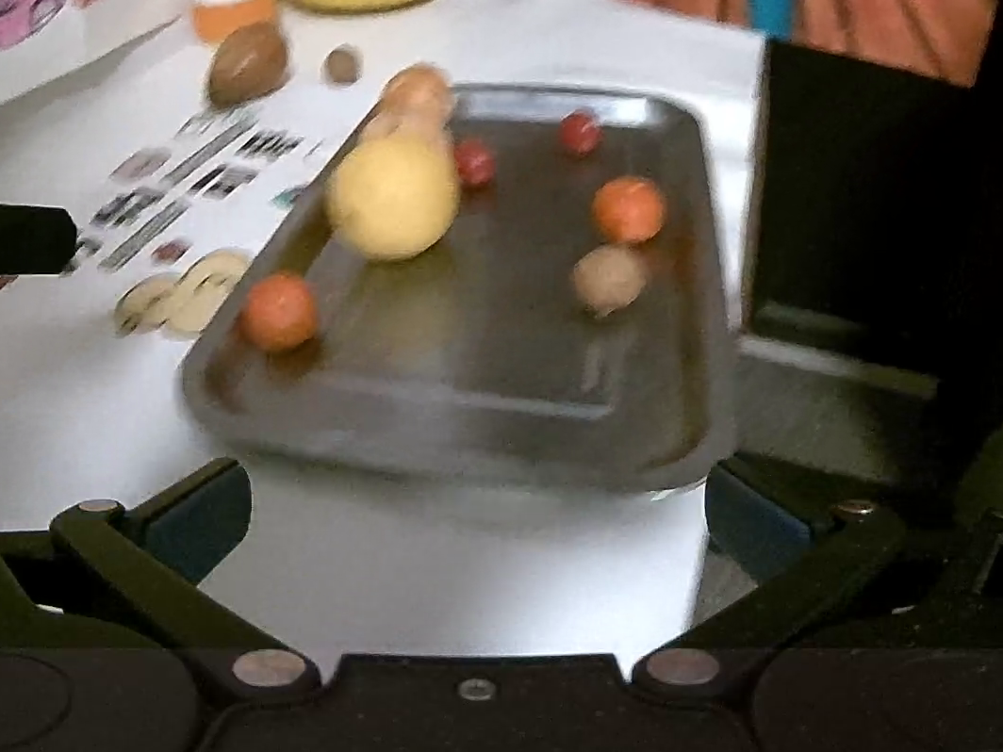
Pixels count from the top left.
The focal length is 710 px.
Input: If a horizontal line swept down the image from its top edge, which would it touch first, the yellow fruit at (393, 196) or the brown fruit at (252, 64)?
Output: The brown fruit
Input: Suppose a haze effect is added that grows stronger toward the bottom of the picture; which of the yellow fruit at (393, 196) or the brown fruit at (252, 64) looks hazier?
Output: The yellow fruit
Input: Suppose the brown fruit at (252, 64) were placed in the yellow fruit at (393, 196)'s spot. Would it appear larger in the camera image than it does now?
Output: Yes
